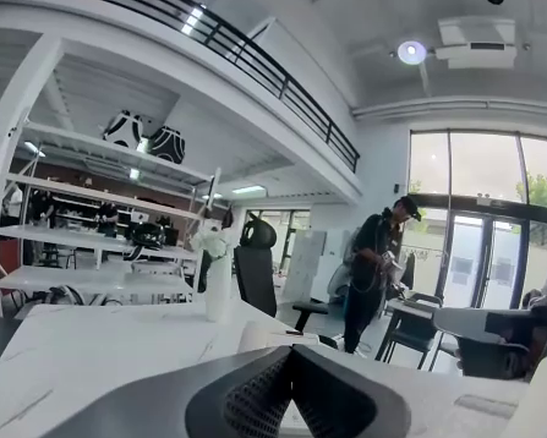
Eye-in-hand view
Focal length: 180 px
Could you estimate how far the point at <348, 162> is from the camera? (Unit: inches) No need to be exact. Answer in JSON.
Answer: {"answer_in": 158}
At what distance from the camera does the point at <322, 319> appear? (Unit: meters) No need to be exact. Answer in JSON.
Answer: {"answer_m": 2.58}
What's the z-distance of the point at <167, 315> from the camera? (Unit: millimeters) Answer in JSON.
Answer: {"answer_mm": 454}
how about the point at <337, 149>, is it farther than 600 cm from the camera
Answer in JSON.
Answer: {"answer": false}
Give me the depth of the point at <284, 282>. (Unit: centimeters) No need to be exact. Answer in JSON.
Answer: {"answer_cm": 461}
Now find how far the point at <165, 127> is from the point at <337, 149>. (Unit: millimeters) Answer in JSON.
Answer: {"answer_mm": 3182}
